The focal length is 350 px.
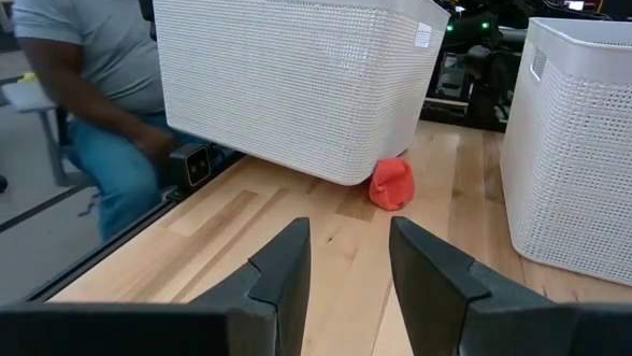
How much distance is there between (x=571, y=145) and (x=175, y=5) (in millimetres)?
470

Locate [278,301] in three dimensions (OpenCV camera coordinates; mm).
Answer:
(-7, 22, 61)

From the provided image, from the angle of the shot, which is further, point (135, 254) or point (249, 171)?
point (249, 171)

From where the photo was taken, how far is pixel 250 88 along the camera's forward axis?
1.404 feet

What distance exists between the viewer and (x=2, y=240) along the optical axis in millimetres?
1620

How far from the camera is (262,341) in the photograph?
53 millimetres

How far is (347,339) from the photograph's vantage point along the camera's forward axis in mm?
280

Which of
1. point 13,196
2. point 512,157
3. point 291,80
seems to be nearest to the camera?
point 291,80

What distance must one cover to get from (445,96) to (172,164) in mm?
645

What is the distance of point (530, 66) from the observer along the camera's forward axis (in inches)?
16.94

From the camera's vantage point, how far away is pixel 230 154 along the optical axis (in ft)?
1.769

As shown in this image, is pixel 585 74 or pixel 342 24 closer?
pixel 585 74

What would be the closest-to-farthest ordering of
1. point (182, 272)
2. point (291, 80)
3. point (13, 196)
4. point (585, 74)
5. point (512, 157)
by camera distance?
point (585, 74)
point (182, 272)
point (291, 80)
point (512, 157)
point (13, 196)

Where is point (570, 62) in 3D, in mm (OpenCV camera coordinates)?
(204, -93, 277)

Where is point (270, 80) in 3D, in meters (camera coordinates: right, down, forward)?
(-0.054, -0.116, 0.410)

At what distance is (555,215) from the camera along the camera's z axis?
329 millimetres

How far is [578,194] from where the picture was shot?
0.310 m

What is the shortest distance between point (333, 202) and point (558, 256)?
249 millimetres

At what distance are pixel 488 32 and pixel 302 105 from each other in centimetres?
42.5

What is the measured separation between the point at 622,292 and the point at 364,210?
0.265 m

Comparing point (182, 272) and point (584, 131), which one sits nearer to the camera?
point (584, 131)

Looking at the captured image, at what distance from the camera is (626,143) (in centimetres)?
27.5

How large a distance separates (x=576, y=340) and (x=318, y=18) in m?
0.364
